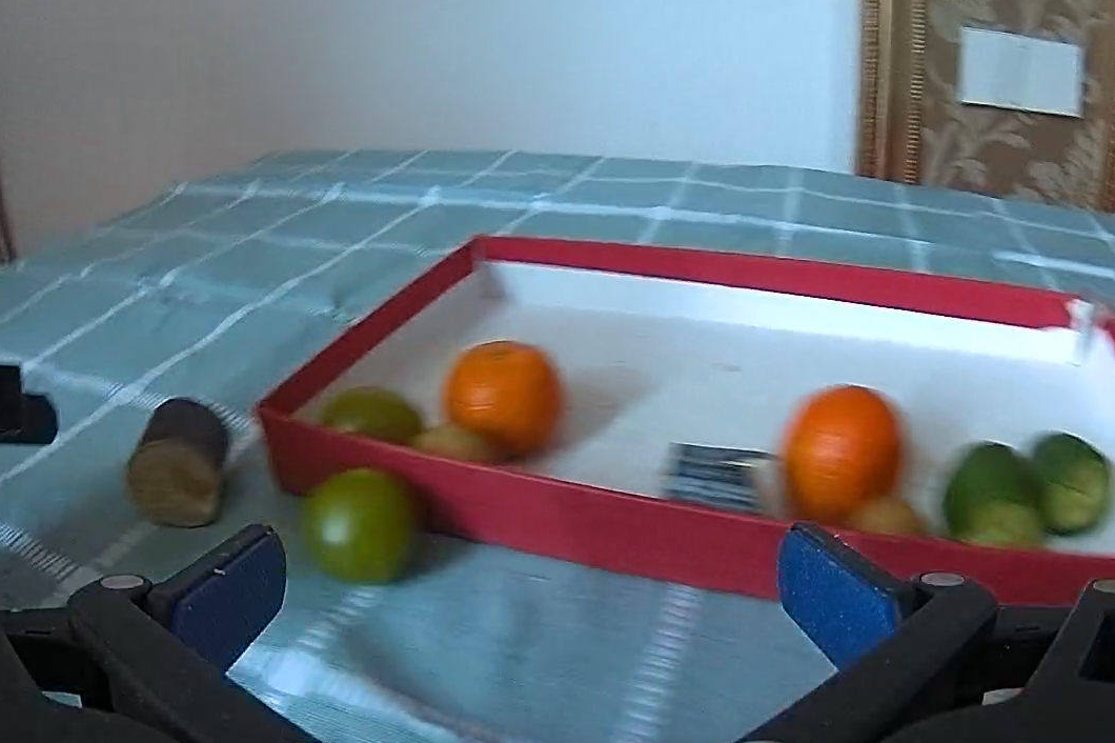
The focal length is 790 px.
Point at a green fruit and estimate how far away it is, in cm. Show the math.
Pixel: (362, 515)
Edges: (302, 510), (413, 538)
Size in the image = sqrt((413 - 302)^2 + (538 - 510)^2) = 114 px
True size ≈ 3.2 cm
Depth = focal length * true size / size in the image = 790 * 3.2 / 114 = 22.2 cm
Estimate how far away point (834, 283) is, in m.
0.33
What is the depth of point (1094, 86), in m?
0.72
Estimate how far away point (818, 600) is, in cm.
10.5
